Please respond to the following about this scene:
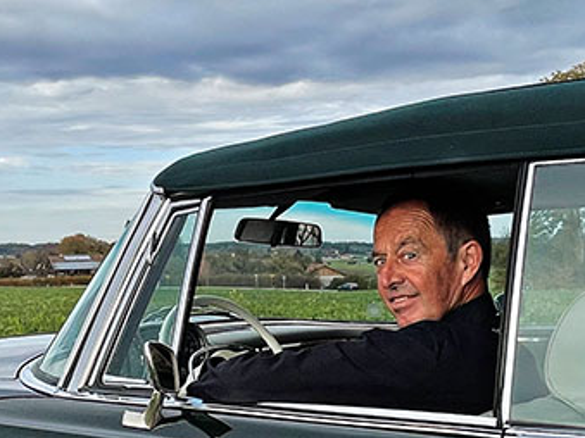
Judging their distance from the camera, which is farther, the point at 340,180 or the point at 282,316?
the point at 282,316

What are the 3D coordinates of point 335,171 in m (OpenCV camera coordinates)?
(0.09, -0.10, 2.08)

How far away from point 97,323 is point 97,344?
6cm

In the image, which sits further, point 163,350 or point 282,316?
point 282,316

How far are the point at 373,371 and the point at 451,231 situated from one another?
51 centimetres

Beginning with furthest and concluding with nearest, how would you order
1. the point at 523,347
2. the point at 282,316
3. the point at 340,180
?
1. the point at 282,316
2. the point at 340,180
3. the point at 523,347

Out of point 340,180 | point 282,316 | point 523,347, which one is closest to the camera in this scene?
point 523,347

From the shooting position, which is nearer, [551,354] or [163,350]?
[551,354]

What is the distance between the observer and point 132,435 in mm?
2183

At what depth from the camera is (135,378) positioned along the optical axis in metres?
2.47

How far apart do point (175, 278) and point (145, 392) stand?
0.31 m

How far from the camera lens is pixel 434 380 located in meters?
2.04

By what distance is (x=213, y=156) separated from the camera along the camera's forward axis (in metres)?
2.41

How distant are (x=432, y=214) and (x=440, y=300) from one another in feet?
0.73

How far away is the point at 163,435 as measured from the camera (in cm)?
213

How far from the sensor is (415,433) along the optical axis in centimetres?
184

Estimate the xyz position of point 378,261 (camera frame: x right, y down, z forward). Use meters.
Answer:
(0.23, 0.12, 2.55)

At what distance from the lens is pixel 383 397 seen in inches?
79.8

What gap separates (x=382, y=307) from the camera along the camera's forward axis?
2.75m

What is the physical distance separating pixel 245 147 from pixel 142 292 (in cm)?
49

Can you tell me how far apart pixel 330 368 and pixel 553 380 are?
505 mm

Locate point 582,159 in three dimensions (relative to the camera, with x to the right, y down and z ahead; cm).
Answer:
(53, -10, 179)

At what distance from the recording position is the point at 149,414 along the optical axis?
2.10 m
